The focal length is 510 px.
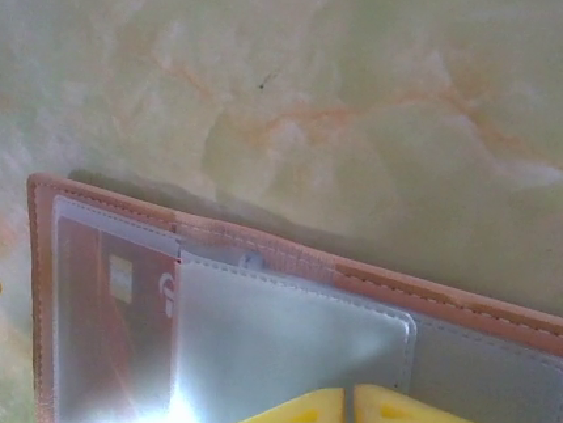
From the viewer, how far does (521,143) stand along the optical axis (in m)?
0.078

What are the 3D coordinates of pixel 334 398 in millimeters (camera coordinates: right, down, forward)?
(9, 31, 84)

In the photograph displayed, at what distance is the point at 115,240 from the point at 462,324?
8.9 centimetres

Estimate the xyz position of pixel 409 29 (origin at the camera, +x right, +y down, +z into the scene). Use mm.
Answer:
(22, -32, 87)

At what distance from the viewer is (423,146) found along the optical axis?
88mm

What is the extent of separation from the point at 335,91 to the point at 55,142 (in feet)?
0.311

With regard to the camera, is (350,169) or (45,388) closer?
(350,169)

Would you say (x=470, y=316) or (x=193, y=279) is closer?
(x=470, y=316)

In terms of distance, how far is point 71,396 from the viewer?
0.158 metres

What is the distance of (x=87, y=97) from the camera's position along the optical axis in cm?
14.4

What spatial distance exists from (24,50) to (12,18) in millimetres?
11

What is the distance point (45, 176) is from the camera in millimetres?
150

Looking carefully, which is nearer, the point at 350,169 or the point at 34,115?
the point at 350,169

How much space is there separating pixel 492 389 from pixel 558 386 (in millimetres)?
11

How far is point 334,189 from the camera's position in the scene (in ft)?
0.329

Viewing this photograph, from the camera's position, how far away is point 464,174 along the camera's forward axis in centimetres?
8.4

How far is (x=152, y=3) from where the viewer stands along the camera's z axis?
0.407 ft
